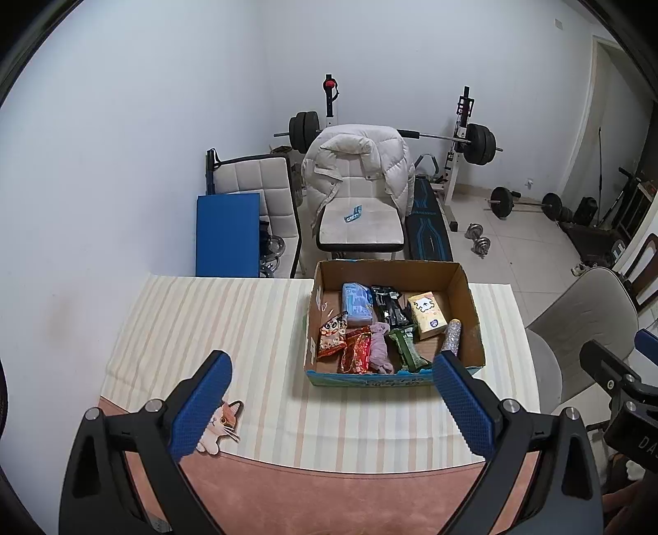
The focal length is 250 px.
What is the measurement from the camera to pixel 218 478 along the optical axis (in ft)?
1.06

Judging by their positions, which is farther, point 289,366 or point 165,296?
point 165,296

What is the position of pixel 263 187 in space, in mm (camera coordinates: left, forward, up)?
(283, 982, 378)

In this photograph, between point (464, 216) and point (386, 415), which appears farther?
point (464, 216)

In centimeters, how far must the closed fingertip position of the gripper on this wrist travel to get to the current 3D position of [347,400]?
35.3

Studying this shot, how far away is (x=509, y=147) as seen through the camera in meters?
1.53

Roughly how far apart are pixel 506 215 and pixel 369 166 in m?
1.36

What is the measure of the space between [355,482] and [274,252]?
905 mm

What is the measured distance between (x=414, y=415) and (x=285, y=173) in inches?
36.54

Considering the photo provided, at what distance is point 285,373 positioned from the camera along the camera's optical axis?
0.47 metres

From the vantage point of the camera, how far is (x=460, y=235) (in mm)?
1624

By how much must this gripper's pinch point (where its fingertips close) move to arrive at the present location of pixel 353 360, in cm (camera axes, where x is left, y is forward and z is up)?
(-3.7, 28.6, -10.6)

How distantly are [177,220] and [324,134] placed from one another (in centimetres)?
76.0

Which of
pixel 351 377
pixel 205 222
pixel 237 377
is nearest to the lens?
pixel 351 377

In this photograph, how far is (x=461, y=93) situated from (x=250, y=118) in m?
1.50

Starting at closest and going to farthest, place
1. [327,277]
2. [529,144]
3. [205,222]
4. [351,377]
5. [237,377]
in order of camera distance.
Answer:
[351,377]
[237,377]
[327,277]
[205,222]
[529,144]

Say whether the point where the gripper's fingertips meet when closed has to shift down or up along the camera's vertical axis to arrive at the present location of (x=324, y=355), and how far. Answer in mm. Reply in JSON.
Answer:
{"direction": "down", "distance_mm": 110}

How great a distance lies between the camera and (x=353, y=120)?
1.62 m

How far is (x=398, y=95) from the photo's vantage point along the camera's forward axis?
1.42 m

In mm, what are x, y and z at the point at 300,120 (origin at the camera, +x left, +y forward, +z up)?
(196, 1335, 971)

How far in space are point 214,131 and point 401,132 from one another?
1.12 m

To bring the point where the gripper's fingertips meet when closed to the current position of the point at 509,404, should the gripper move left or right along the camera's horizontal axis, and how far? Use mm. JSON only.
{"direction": "right", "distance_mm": 61}

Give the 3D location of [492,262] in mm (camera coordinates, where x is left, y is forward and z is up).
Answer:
(-1084, 1466, 107)

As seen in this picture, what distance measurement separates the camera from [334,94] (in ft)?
4.26

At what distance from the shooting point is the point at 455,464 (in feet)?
1.06

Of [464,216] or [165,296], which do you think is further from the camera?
[464,216]

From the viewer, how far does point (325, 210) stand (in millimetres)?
1225
